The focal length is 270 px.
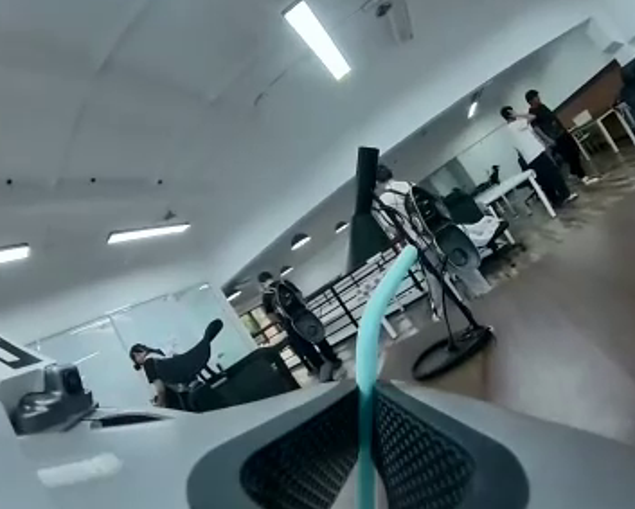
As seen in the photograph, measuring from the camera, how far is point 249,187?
471.7 centimetres

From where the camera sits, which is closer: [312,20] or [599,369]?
[599,369]

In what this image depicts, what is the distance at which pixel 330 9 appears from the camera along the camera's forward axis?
2488 mm

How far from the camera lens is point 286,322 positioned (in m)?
3.38

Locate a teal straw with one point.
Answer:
(367, 358)

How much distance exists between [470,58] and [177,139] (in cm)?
418.7

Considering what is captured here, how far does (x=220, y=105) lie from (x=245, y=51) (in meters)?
0.81

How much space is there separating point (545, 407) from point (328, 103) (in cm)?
443.7

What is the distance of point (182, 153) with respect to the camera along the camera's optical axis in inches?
147.02

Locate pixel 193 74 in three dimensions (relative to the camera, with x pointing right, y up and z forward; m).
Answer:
(-1.434, 1.940, 2.651)

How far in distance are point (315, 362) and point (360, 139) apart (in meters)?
3.25

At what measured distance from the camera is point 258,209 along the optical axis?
15.561 ft

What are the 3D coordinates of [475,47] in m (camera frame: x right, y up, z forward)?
(2.105, 2.985, 2.871)

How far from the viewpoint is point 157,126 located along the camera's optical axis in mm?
3034

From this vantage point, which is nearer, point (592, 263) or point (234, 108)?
point (592, 263)

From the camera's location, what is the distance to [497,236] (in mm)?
2481

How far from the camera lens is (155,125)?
2991mm

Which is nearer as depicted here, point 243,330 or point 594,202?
point 594,202
